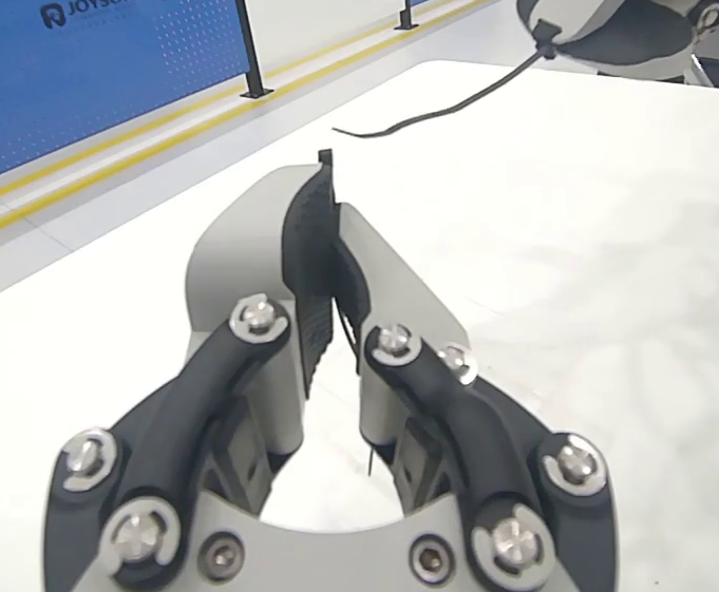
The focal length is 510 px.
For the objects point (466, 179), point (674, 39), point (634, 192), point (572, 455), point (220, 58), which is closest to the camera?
point (572, 455)

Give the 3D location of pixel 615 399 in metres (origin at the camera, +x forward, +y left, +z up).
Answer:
(0.264, -0.124, -0.050)

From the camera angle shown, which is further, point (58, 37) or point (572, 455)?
point (58, 37)

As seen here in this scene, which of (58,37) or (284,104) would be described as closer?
(58,37)

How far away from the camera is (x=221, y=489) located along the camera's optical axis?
83mm

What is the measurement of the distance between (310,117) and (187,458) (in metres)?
2.367

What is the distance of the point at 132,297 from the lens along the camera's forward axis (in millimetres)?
358

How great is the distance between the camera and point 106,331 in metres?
0.333

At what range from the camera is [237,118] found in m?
2.329

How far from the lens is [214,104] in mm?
2393

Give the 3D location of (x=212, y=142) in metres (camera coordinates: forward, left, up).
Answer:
(2.140, 0.651, 0.675)

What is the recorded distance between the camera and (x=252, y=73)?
7.935ft

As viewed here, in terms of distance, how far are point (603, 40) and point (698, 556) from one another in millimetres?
200

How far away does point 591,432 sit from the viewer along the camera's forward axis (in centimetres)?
25.3

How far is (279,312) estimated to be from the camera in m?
0.092

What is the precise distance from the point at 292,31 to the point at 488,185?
2.575 metres

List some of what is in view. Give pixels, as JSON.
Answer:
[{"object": "strap", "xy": [438, 110]}]

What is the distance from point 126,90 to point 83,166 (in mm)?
371
